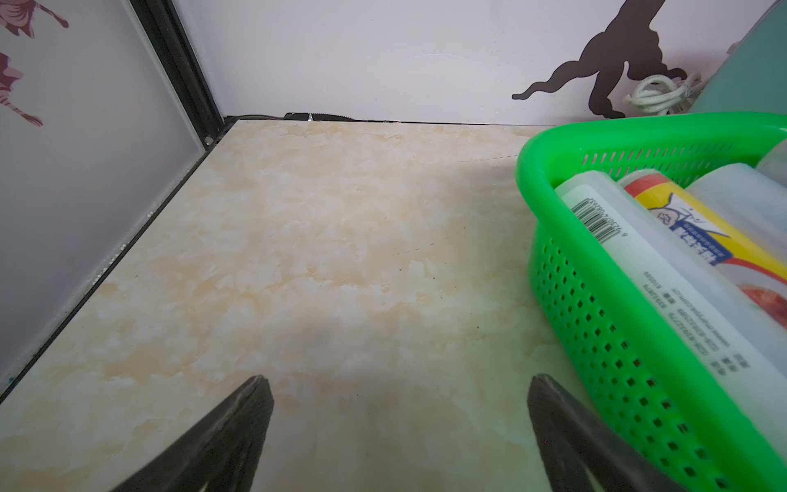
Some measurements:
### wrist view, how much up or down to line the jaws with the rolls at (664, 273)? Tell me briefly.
Approximately 1.9 centimetres up.

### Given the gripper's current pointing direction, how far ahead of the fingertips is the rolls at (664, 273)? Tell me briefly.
Roughly 3.9 centimetres.

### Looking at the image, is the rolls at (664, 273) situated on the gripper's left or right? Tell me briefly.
Confirmed: right.

